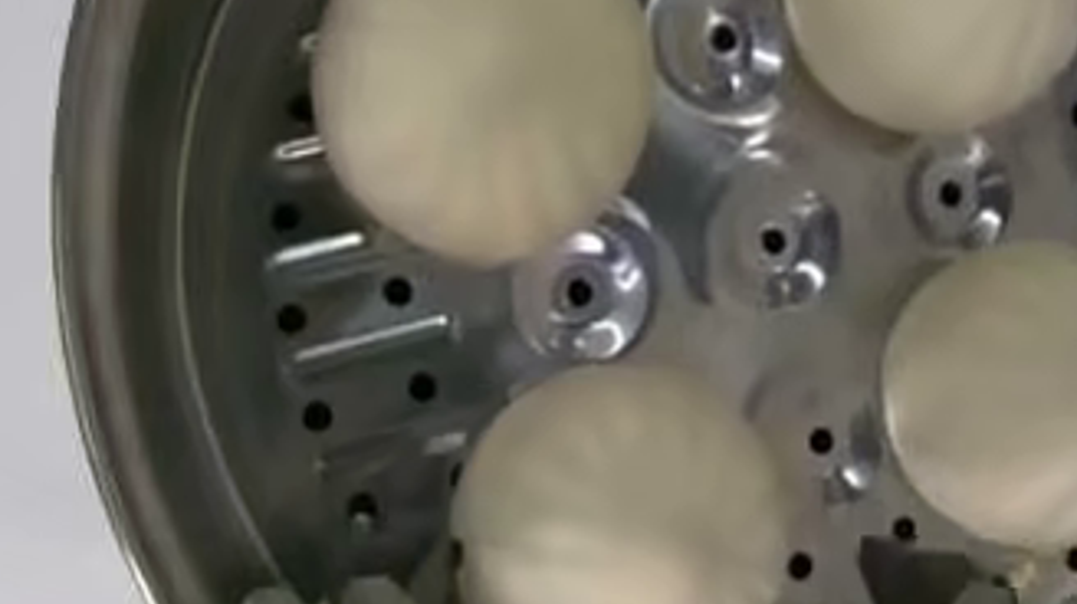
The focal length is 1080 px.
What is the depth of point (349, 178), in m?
0.217
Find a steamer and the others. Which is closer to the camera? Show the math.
Steamer: pixel (109, 254), depth: about 17.5 cm
Others: pixel (484, 83), depth: about 20.6 cm
Comparison: 17.5 < 20.6
Answer: steamer
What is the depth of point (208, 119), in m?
0.229
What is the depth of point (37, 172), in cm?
37.0
